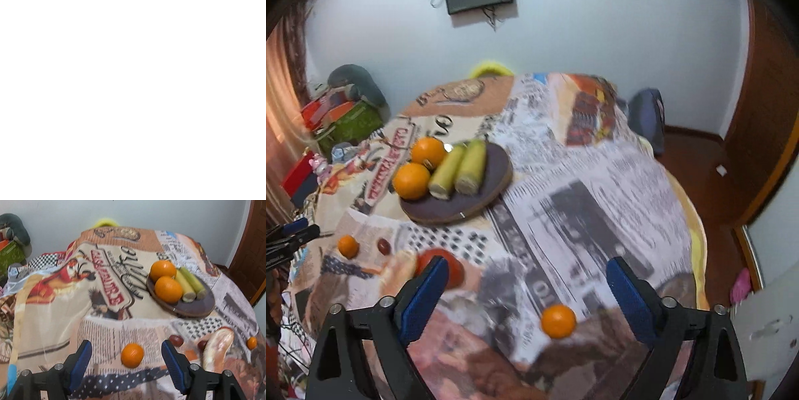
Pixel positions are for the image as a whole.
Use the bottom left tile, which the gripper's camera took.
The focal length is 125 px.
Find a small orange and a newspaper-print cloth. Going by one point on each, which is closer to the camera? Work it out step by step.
Small orange: at (132, 355), depth: about 16.9 cm
Newspaper-print cloth: at (106, 320), depth: about 23.6 cm
Compare the depths: 16.9 < 23.6
Closer: small orange
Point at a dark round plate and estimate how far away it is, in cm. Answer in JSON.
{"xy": [198, 304], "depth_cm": 28.0}
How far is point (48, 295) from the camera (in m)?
0.226
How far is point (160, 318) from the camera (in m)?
0.249
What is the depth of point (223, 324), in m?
0.249
